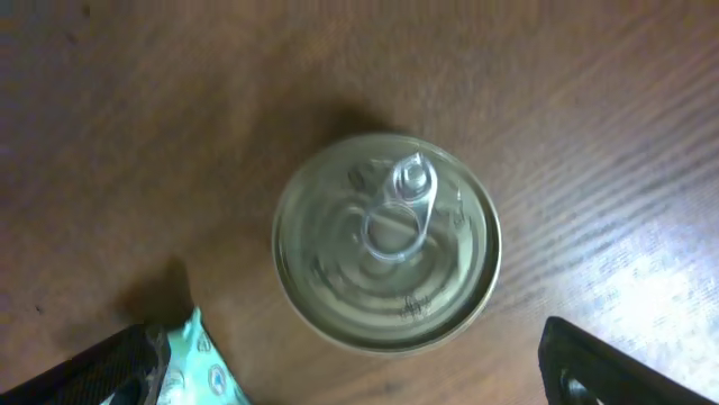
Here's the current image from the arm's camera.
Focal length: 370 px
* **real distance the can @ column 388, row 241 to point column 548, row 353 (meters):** 0.055
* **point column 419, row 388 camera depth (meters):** 0.169
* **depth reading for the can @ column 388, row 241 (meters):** 0.123
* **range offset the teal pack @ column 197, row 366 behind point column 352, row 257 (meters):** 0.020
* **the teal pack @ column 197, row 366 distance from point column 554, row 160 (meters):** 0.165
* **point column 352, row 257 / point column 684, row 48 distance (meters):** 0.142
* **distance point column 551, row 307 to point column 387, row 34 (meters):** 0.132
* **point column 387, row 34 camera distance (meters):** 0.141
